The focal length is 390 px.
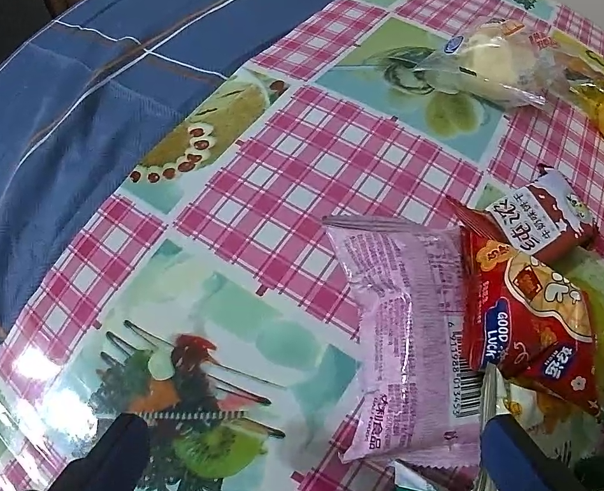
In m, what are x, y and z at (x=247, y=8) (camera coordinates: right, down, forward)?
(-0.047, -0.205, 0.289)

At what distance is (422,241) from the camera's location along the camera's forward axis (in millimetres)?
143

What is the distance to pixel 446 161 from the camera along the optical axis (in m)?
0.207

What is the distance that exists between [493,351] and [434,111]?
0.165 meters

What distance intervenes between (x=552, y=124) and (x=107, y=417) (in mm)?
323

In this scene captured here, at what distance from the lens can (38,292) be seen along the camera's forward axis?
178mm

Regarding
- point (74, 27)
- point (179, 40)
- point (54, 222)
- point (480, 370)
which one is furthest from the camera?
point (74, 27)

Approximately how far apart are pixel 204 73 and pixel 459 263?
20.9cm

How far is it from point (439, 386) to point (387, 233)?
5.9 cm

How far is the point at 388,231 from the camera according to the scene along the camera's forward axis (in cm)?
14.6

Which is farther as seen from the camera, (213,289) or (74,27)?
(74,27)

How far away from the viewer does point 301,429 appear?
14.7 centimetres

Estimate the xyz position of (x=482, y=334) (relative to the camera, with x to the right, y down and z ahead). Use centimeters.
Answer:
(6.1, 2.8, 11.9)

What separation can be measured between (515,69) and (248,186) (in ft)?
0.574

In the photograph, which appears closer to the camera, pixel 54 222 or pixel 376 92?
pixel 54 222

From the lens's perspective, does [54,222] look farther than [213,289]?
Yes

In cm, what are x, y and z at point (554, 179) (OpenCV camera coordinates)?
(13.1, -4.0, 17.3)

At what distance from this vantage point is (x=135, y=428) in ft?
0.290

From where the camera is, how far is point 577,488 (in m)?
0.056

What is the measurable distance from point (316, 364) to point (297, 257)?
50mm

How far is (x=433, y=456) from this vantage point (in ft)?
0.415

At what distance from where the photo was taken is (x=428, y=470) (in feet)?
0.450

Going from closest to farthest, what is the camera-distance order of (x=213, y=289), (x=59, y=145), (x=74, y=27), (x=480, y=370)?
(x=480, y=370), (x=213, y=289), (x=59, y=145), (x=74, y=27)
